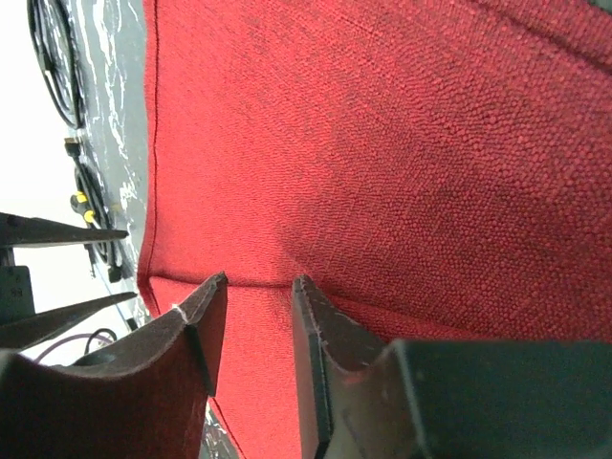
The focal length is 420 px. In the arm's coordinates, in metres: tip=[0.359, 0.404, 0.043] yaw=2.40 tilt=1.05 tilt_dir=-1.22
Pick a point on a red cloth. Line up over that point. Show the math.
Red cloth: pixel (446, 172)
Where the gripper would land: (299, 267)
Error right in the image ≈ 0.054 m
Error up in the image ≈ 0.052 m
Image right, in the arm's axes = (cos(yaw), sin(yaw)) = (cos(2.40), sin(2.40)) = (-0.737, 0.675)
Image up, in the arm's axes = (-sin(yaw), cos(yaw)) = (-0.675, -0.737)
Move = error right * image right + error up * image up = 0.054 * (-0.737, 0.675) + 0.052 * (-0.675, -0.737) = (-0.075, -0.002) m
Goal = tip + move = (0.359, 0.404) + (-0.075, -0.002) = (0.284, 0.402) m
Distance to move = sqrt((-0.075)^2 + (-0.002)^2) = 0.075 m
Lined up to begin with (within 0.02 m)? 0.075 >= 0.02, so no
